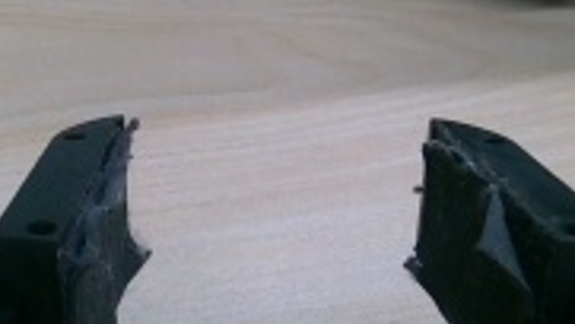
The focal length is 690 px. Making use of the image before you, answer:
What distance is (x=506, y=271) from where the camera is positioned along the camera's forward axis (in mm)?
82

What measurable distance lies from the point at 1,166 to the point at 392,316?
9.2cm

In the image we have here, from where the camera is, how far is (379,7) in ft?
0.725

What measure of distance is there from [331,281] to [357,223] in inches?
0.69

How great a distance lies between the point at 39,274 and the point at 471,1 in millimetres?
196

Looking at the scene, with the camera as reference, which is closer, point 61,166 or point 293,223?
point 61,166

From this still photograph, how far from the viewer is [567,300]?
0.250 ft

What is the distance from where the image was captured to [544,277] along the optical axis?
0.076 metres

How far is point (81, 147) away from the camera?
0.090 m

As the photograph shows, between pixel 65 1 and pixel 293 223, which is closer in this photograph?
pixel 293 223

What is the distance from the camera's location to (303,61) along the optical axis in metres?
0.196

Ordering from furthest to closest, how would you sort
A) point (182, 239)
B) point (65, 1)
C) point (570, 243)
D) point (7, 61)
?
point (65, 1) > point (7, 61) > point (182, 239) > point (570, 243)

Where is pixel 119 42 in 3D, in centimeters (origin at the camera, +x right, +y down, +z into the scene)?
(-4.7, -3.3, 18.8)

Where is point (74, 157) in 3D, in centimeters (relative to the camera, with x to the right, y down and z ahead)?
(-2.8, -0.1, 8.8)

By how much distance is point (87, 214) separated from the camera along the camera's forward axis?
0.257 ft

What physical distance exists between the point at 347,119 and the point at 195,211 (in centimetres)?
5.2

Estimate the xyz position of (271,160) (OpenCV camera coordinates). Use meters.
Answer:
(-0.004, 0.000, 0.168)

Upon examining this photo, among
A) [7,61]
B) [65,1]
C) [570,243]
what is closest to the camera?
[570,243]

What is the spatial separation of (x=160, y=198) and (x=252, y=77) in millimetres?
50

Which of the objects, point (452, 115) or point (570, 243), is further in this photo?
point (452, 115)

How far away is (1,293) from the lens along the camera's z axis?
2.71 inches

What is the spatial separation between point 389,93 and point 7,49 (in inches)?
4.12

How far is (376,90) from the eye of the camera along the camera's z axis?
19.3cm
